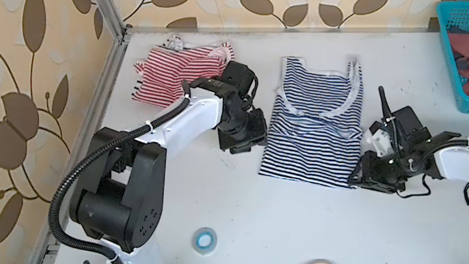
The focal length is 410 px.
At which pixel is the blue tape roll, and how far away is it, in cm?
(204, 240), 85.1 cm
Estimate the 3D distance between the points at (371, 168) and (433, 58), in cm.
47.6
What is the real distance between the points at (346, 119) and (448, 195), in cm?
29.0
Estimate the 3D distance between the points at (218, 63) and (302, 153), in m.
0.33
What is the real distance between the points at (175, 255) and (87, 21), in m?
0.67
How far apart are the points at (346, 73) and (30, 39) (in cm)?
74.7
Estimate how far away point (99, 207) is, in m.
0.49
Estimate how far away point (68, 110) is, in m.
1.01
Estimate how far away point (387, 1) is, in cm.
118.9
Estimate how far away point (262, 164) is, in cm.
94.0
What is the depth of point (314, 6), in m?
1.20
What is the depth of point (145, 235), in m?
0.50
